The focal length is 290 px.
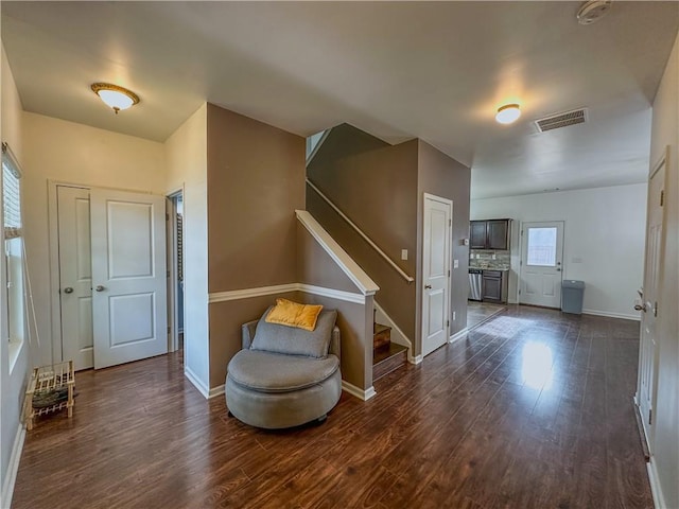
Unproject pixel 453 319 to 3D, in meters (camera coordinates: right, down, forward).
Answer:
(1.70, 0.97, 4.39)

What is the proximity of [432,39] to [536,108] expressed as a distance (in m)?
1.51

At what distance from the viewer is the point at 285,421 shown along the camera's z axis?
86.4 inches

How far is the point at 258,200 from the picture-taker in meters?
3.02

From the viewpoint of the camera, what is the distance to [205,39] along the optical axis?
1817 mm

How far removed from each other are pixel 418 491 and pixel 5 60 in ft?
12.7

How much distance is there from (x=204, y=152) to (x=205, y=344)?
1.78 metres

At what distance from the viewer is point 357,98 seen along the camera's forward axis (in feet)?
8.29

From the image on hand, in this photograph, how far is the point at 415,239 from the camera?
3.54m

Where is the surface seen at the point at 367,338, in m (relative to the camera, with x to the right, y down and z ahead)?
(0.26, 0.78, 2.74)

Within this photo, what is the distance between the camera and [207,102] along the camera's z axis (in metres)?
2.63

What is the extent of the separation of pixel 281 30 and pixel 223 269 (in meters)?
1.95

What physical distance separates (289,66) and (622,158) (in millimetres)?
4772

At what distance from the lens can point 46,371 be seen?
288 cm

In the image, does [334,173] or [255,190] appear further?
[334,173]

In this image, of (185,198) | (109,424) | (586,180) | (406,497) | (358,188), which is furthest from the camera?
(586,180)

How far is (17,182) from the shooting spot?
246 centimetres

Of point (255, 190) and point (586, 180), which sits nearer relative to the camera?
point (255, 190)

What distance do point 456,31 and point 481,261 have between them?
688 centimetres

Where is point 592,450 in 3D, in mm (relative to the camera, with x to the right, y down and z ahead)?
(1774, 1372, 2064)

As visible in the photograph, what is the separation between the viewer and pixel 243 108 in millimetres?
2744

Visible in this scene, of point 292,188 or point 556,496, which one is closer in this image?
point 556,496

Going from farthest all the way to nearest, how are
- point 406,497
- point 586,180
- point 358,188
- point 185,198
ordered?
point 586,180 > point 358,188 > point 185,198 > point 406,497
